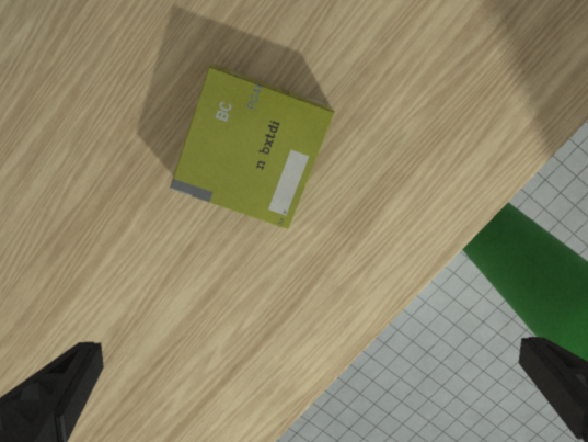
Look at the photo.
Q1. distance from camera to the spot at (557,2)? Give it in meters.
A1. That's 0.349 m.

Q2. distance from camera to the box at (251,146)? Give it in meters.
A2. That's 0.346 m.

Q3. distance from camera to the spot at (215,165)? Give it in meters.
A3. That's 0.349 m.

Q4. distance from camera to the spot at (553,124)? Give it in meters.
A4. That's 0.375 m.

Q5. distance from camera to the spot at (46,7)? Give it in meters.
A5. That's 0.336 m.

Q6. distance from camera to the spot at (337,326)? Give it in meters.
A6. That's 0.420 m.

Q7. I'd like to know the distance between the spot at (179,1) and the spot at (215,165). Give it in meters.
A7. About 0.104 m, straight-line.

Q8. Is it more than 0.2 m from the camera to the spot at (62,30)? Reply YES or NO.
A8. YES

